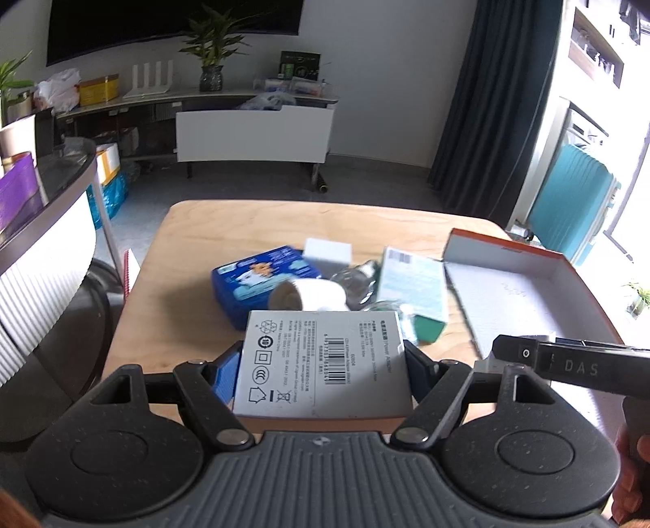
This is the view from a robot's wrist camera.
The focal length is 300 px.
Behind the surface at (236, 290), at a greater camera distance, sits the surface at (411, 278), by 47 millimetres.
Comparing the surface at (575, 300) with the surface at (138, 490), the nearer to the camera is the surface at (138, 490).
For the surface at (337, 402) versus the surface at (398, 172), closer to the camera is the surface at (337, 402).
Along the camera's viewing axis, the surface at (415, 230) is 408 millimetres out.
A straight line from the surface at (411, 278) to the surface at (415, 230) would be 153 millimetres long.
